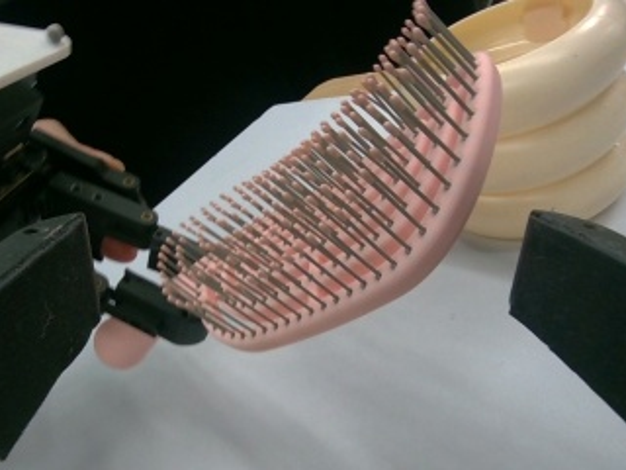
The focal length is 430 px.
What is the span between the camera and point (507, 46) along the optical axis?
25.3 cm

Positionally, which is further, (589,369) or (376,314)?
(376,314)

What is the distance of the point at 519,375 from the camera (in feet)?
0.622

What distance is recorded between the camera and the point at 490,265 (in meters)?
0.240

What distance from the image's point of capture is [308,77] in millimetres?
1453

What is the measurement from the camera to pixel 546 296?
89mm

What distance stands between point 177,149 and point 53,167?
1.097 meters

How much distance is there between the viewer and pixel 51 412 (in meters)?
0.298

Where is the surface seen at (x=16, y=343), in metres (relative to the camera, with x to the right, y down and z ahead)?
(-0.045, 0.017, 0.061)

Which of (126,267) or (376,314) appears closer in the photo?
(376,314)

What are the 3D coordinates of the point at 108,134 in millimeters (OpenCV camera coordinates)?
(-544, -269, 1083)

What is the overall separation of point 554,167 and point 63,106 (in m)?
1.111

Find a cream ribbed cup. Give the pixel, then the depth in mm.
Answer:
[564, 118], 198 mm

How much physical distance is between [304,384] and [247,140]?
0.390 m

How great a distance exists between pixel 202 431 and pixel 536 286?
204 mm

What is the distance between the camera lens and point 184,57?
1.164 m

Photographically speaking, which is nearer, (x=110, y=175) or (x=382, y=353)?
(x=110, y=175)

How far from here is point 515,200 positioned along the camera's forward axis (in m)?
0.227
